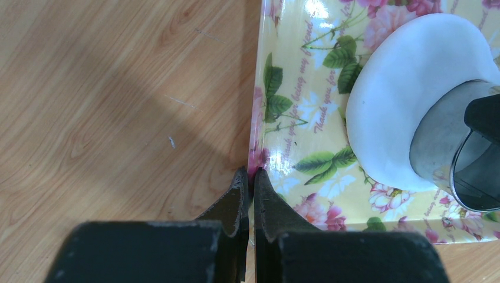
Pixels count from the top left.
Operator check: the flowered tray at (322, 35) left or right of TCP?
Right

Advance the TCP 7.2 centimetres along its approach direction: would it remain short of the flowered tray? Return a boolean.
False

